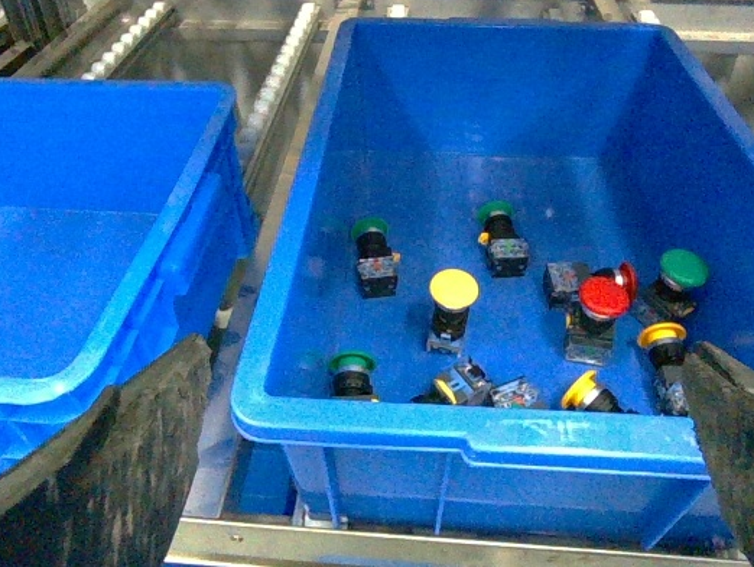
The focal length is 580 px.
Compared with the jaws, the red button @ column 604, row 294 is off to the right.
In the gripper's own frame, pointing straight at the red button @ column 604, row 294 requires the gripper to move down.
